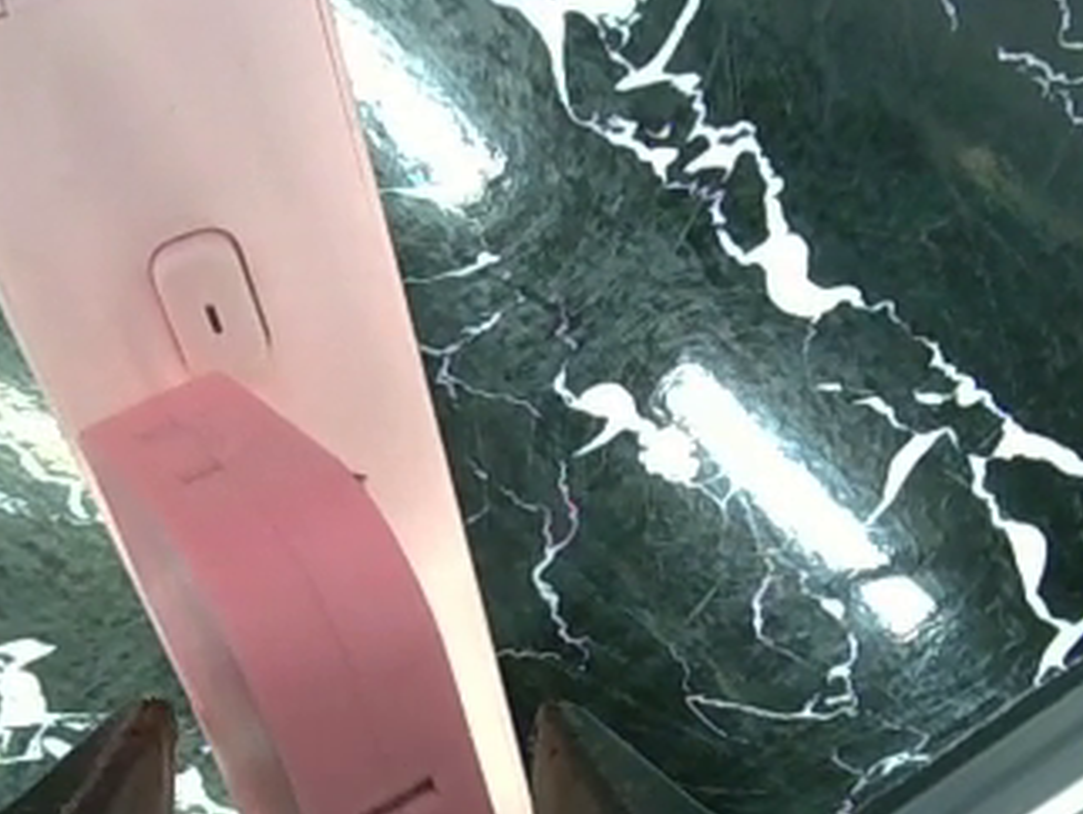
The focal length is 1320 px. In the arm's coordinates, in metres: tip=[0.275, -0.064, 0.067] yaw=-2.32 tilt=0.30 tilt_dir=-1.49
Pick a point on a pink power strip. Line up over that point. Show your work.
Pink power strip: at (169, 153)
Spot straight below the gripper: (350, 737)
Offset right in the image ≈ -0.012 m
Offset up in the image ≈ 0.057 m
Image right, in the arm's axes = (cos(yaw), sin(yaw)) = (cos(-2.32), sin(-2.32)) = (-0.681, -0.732)
Image up, in the arm's axes = (-sin(yaw), cos(yaw)) = (0.732, -0.681)
Move = offset right × image right + offset up × image up = -0.012 × (-0.681, -0.732) + 0.057 × (0.732, -0.681) = (0.050, -0.030) m
Target = tip + move = (0.275, -0.064) + (0.050, -0.030) = (0.325, -0.094) m
Distance to move = √(0.050² + (-0.030)²) = 0.058 m
Lined up before the move (within 0.02 m)? 0.058 ≥ 0.02, so no
